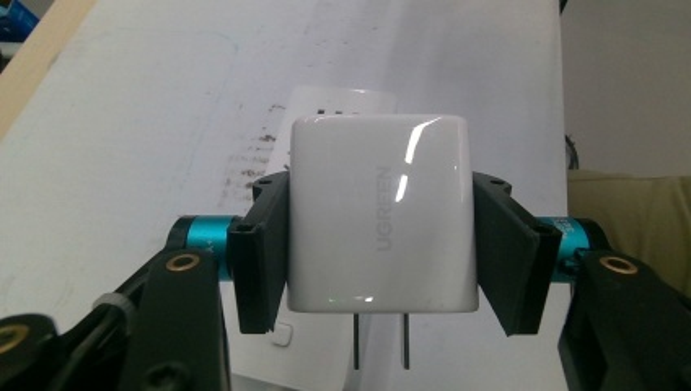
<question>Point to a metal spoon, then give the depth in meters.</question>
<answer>I can't find the metal spoon in this picture.</answer>
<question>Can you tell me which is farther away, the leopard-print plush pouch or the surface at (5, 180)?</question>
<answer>I'd need a view that shows the leopard-print plush pouch, and this one doesn't.</answer>
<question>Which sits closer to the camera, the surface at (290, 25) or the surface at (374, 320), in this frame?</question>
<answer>The surface at (374, 320) is nearer the lens.</answer>
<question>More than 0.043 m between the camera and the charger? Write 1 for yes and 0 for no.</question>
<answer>1</answer>
